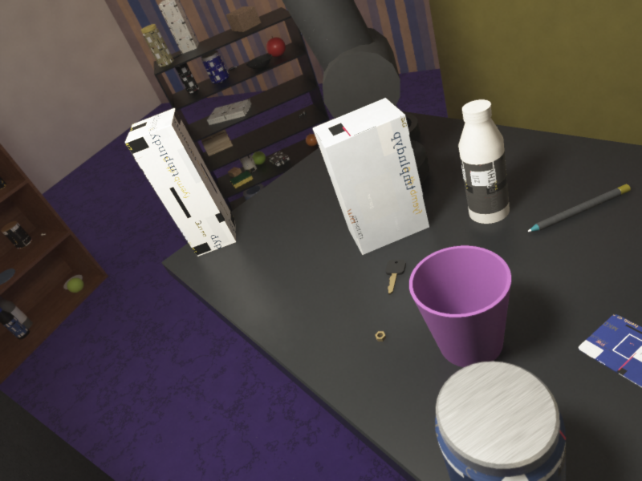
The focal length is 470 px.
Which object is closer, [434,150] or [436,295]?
[436,295]

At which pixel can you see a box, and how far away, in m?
(182, 181), 0.662 m

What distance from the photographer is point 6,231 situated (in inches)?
82.29

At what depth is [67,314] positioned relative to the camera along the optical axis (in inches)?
84.92

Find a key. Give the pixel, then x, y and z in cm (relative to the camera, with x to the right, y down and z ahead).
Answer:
(394, 271), at (8.9, 3.7, 57.2)

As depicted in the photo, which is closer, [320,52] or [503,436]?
[503,436]

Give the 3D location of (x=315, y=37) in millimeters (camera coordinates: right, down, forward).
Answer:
(-6, -250, 581)

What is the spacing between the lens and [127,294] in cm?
214.9

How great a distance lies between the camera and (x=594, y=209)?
0.552 meters

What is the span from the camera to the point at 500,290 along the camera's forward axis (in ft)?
1.414

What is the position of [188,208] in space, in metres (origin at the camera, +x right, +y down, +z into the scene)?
(-0.193, -0.047, 0.687)

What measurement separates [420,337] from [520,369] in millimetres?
170

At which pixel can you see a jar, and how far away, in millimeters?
(500, 426), 300 millimeters

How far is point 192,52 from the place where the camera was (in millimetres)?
1942

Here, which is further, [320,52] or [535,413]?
[320,52]

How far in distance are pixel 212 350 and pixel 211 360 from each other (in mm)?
44

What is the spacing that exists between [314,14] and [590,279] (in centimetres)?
42.5

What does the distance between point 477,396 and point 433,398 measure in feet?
0.400

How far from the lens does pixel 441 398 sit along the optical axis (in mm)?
326

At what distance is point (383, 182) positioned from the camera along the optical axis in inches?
22.22
